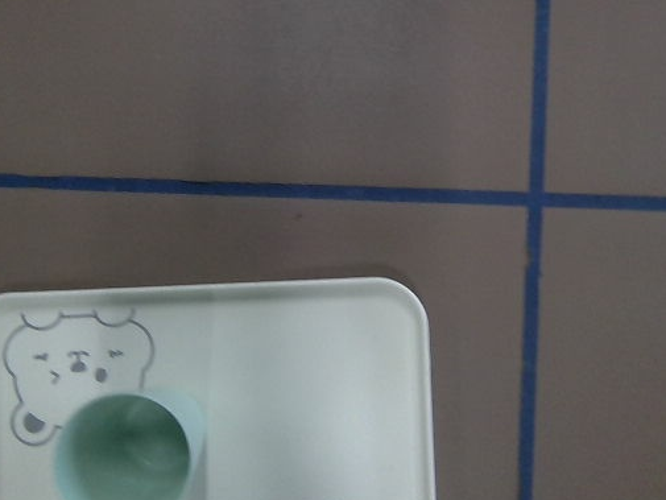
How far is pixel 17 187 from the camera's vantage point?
0.414 m

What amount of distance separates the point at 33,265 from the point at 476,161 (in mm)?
312

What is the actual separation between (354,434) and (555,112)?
256 mm

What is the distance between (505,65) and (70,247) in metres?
0.324

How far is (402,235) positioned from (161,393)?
0.636ft

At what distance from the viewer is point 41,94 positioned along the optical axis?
419 mm

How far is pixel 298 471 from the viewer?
0.402 m

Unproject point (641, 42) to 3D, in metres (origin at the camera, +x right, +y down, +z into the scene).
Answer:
(0.210, -0.141, 0.426)

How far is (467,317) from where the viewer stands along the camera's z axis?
412 mm

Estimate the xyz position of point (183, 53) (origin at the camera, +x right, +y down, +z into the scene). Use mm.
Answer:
(-104, -138, 422)

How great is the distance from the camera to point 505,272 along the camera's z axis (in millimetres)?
415

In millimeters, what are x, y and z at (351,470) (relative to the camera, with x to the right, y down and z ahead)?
(12, 145, 403)

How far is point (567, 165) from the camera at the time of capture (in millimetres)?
420

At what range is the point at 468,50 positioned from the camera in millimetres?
424

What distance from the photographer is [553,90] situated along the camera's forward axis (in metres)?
0.423

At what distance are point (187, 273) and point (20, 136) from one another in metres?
0.154

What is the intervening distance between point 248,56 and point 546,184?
8.74 inches

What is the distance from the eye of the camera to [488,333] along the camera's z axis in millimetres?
411
